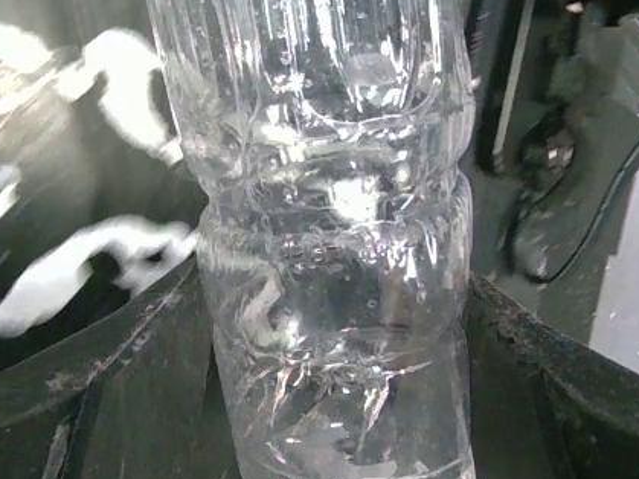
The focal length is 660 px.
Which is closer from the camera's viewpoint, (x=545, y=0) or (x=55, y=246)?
(x=55, y=246)

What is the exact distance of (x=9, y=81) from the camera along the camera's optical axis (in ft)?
0.42

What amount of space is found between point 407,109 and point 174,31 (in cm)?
4.1

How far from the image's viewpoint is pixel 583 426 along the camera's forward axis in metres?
0.07

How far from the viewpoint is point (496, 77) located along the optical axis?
221mm

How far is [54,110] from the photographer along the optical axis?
0.13 m

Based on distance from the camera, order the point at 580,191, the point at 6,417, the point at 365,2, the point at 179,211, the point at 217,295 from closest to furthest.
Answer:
the point at 6,417 → the point at 365,2 → the point at 217,295 → the point at 179,211 → the point at 580,191

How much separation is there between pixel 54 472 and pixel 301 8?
0.237 feet

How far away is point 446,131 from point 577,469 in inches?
2.53

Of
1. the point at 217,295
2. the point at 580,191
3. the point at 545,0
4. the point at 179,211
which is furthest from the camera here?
the point at 580,191

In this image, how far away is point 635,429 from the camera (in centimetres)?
6.2

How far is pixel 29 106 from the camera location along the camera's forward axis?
0.13 m

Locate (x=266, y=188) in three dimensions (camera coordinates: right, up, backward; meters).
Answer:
(-0.009, 0.009, -0.113)

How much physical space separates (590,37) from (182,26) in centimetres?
18.2

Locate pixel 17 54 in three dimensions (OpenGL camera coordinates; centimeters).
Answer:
(-5.8, 3.6, -12.8)

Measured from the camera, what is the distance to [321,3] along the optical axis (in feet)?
0.33

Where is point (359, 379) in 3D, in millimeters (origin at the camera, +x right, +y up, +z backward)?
(8, -26, -123)

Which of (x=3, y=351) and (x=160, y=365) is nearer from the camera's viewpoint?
(x=160, y=365)

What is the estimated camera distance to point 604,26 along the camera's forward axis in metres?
0.24

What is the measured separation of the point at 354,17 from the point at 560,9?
15.8 centimetres

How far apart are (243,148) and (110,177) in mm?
47

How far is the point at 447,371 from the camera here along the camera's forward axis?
128 mm

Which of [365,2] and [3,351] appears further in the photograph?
[3,351]
